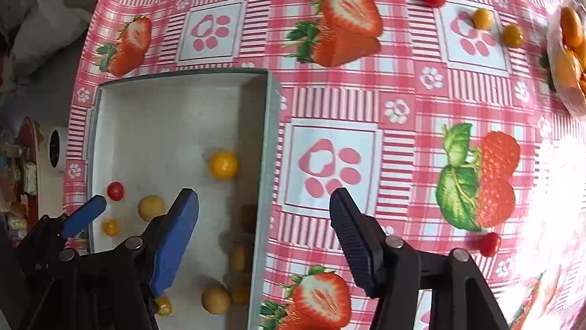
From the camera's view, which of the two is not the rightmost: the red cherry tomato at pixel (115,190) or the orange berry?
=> The red cherry tomato
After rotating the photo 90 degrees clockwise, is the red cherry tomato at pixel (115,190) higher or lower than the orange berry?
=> Higher
